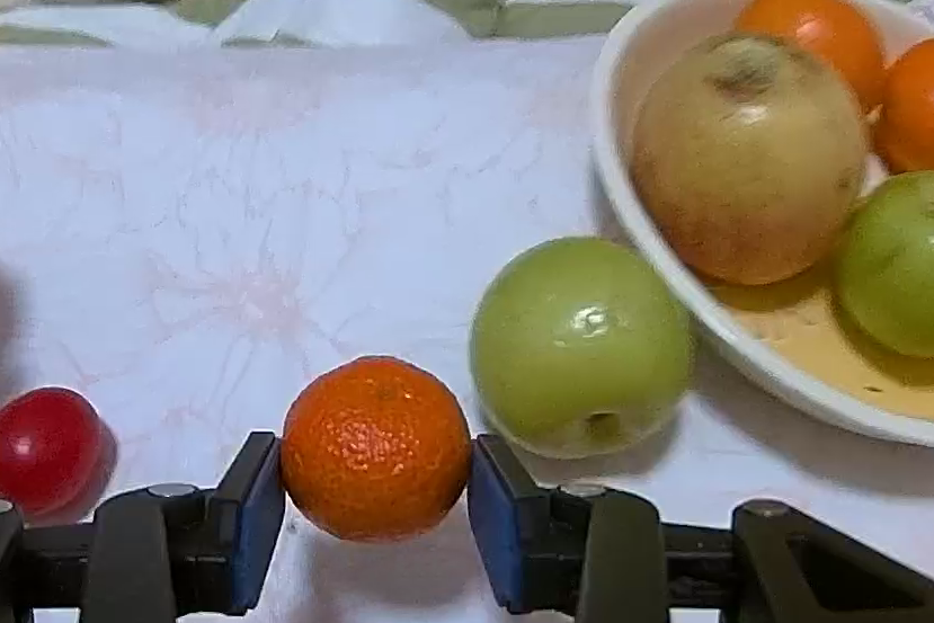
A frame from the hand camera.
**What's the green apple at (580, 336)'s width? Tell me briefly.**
I'd say 53 mm.

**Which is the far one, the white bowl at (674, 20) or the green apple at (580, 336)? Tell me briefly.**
I'd go with the white bowl.

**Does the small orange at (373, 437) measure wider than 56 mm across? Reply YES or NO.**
NO

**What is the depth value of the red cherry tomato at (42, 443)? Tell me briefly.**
192 mm or so.

